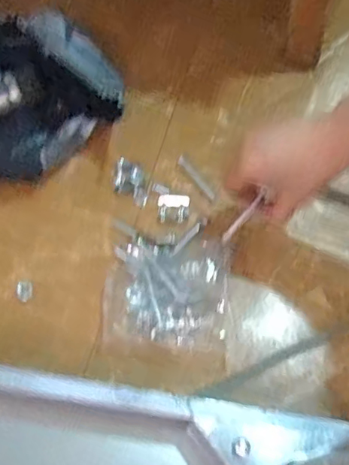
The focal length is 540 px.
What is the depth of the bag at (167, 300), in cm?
47.2
